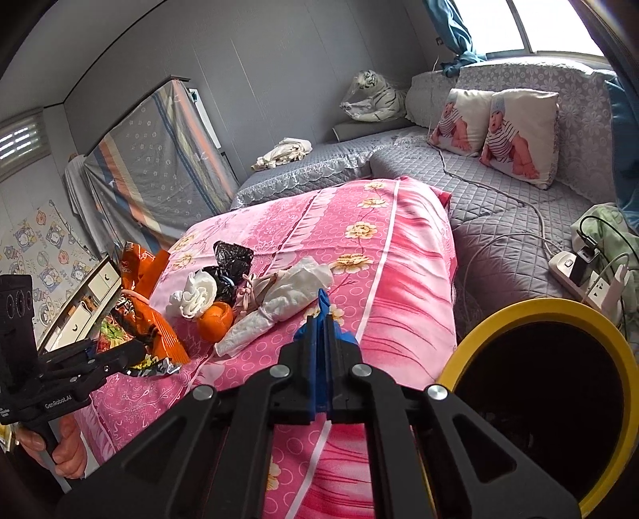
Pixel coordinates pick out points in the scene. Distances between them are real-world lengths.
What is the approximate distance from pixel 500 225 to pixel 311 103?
2.174 metres

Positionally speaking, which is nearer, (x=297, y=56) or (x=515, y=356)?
(x=515, y=356)

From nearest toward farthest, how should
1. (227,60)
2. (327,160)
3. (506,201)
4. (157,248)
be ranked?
(506,201) → (327,160) → (227,60) → (157,248)

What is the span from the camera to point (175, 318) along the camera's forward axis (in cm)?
36.8

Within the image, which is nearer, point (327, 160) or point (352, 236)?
point (352, 236)

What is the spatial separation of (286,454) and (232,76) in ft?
8.888

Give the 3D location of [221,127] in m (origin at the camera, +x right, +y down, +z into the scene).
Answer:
(-0.995, -1.355, 2.106)

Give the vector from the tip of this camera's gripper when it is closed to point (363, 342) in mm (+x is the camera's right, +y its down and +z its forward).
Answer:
(41, 41, 91)

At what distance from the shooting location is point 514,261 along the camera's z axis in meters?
0.369

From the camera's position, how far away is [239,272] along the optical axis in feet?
1.228

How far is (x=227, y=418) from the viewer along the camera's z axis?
6.4cm

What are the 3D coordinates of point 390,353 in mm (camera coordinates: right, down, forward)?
(66, 88, 211)

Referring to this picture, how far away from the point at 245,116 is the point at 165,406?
2.513 m

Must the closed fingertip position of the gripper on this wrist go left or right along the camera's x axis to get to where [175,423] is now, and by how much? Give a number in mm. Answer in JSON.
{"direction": "left", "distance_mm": 44}

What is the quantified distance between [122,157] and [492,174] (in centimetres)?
286.0

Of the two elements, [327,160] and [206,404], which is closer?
[206,404]

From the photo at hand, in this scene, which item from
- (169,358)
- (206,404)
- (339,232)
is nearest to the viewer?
(206,404)

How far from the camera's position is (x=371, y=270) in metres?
0.297

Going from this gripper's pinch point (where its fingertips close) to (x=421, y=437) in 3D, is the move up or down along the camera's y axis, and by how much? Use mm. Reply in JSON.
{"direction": "down", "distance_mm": 20}

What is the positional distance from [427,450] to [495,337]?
0.704 ft

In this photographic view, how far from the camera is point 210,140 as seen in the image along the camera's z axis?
1.855 metres

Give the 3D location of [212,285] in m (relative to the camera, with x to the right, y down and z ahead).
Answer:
(-0.137, 0.033, 0.294)

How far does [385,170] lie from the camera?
1.055m

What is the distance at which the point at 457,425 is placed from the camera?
5.3 centimetres

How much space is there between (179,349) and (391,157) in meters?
1.208

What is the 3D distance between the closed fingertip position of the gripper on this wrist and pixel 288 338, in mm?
137

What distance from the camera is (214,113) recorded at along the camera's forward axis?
2013 millimetres
